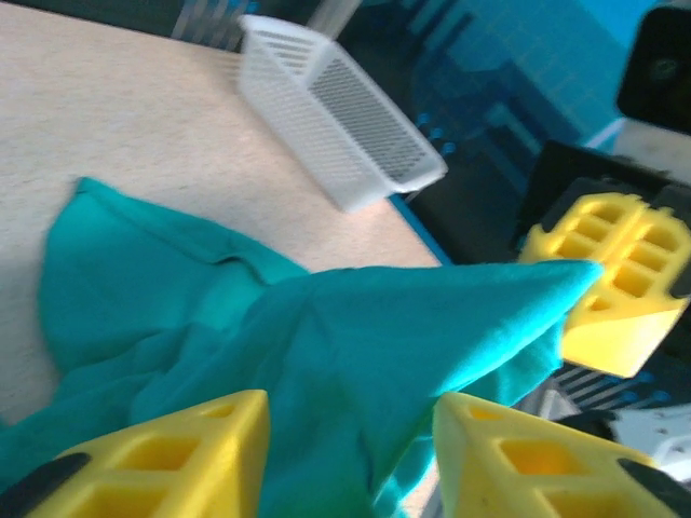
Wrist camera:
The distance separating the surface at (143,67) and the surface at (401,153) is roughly 43.7 centimeters.
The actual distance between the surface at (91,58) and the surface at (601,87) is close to 69.4 centimeters.
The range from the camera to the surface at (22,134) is 37.8 centimeters.
